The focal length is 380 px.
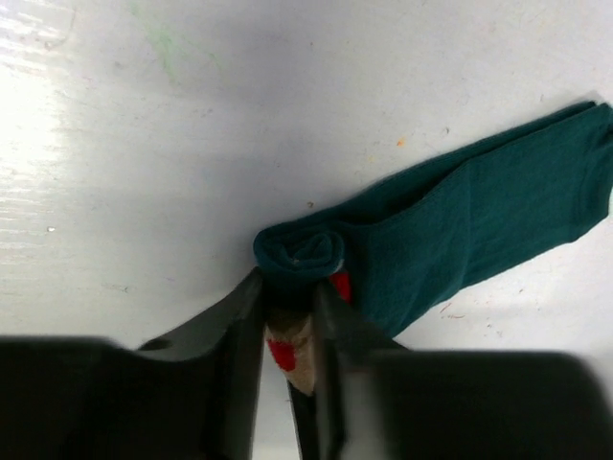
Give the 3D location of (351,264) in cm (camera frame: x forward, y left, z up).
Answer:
(16.2, -2.0, -1.4)

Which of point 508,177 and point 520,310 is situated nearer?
point 508,177

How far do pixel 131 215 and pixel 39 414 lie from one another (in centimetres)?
9.8

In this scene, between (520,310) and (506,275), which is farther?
(520,310)

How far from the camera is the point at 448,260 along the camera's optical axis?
0.183 meters

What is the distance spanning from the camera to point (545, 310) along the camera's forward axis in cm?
27.2

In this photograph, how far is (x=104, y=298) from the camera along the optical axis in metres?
0.138

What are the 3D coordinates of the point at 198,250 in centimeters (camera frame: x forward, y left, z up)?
(14.2, 4.0, -0.7)

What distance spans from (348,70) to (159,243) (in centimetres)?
8.9

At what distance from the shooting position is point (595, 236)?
241mm

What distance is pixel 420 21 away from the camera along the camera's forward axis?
125 millimetres

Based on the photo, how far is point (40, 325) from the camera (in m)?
0.135

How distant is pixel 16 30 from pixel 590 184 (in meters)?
0.247

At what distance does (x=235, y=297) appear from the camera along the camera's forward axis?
0.382 feet

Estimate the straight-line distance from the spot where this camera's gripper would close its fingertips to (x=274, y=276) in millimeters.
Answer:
12

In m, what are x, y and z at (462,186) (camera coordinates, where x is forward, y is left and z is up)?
(0.167, -0.070, 0.021)

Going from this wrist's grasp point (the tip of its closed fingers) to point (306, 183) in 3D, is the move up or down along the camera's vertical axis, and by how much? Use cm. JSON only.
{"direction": "up", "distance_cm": 3.6}

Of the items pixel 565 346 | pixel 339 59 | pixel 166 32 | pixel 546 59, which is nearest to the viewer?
pixel 166 32

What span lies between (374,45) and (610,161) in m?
0.153

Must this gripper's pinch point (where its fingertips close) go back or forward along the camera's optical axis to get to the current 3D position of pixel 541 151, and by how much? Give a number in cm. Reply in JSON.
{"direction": "forward", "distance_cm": 2.4}

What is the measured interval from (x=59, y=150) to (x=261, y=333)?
3.67 inches

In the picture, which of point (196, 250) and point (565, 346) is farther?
point (565, 346)

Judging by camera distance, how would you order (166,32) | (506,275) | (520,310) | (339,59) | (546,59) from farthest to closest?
(520,310)
(506,275)
(546,59)
(339,59)
(166,32)

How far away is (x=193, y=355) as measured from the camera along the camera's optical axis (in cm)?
7.3

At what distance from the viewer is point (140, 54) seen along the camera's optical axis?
102 millimetres

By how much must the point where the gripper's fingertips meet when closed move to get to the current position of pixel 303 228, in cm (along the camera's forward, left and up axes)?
(0.1, -0.5, 1.9)
